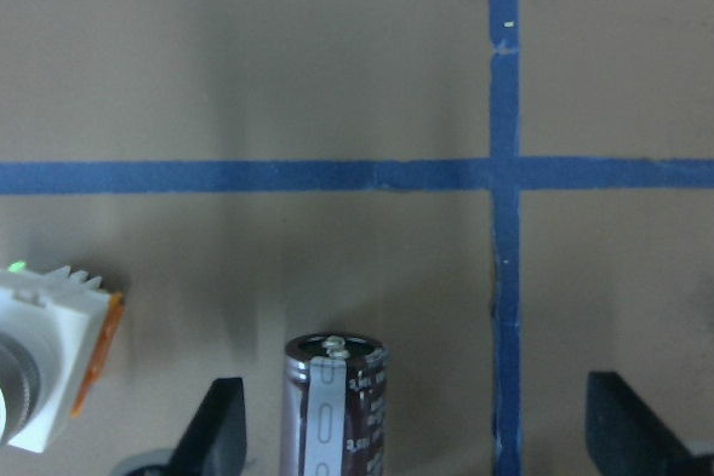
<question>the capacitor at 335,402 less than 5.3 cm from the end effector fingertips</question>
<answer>Yes</answer>
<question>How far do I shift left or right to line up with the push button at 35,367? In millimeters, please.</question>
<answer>87 mm left</answer>
